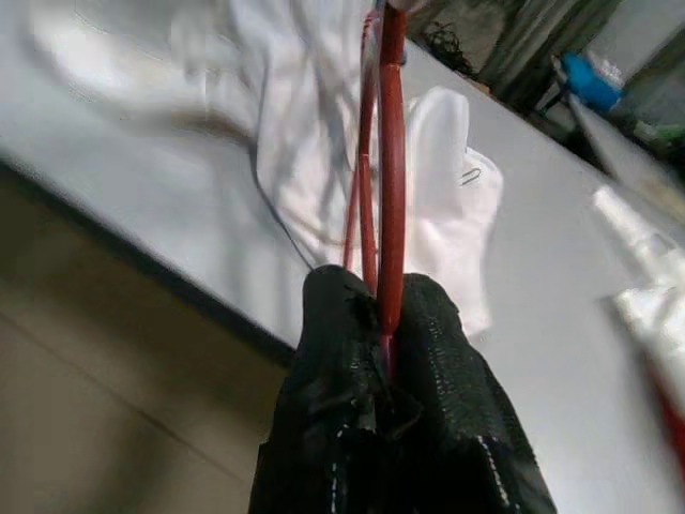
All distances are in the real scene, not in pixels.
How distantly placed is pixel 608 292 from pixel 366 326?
42.9 centimetres

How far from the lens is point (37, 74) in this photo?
0.23m

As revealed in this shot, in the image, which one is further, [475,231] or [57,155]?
[475,231]

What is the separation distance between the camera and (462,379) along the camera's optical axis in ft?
0.20

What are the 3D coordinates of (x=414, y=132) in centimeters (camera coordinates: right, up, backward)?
(4.7, 7.7, -27.6)

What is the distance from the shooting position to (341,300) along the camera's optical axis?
7.5 cm

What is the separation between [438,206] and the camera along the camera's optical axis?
0.30m

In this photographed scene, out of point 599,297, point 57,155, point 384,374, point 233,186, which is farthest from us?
point 599,297

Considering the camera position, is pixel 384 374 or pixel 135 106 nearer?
pixel 384 374

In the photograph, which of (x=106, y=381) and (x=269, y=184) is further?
(x=106, y=381)

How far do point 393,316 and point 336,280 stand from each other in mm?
13

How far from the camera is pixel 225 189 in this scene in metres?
0.24

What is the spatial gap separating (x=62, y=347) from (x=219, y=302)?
80.3 cm

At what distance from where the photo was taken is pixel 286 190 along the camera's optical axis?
25.5 centimetres

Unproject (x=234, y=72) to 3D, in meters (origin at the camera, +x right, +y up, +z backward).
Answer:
(-0.065, 0.109, -0.261)

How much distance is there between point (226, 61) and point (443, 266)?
0.620 ft

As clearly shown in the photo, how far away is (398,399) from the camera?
62 millimetres

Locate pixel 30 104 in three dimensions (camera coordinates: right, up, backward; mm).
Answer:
(-153, 72, -210)

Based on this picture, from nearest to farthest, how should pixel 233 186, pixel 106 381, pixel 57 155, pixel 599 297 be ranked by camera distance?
1. pixel 57 155
2. pixel 233 186
3. pixel 599 297
4. pixel 106 381

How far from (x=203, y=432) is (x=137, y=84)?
746 millimetres

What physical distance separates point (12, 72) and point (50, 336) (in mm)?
759

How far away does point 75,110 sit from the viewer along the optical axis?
0.729 ft

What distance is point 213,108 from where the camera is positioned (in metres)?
0.26
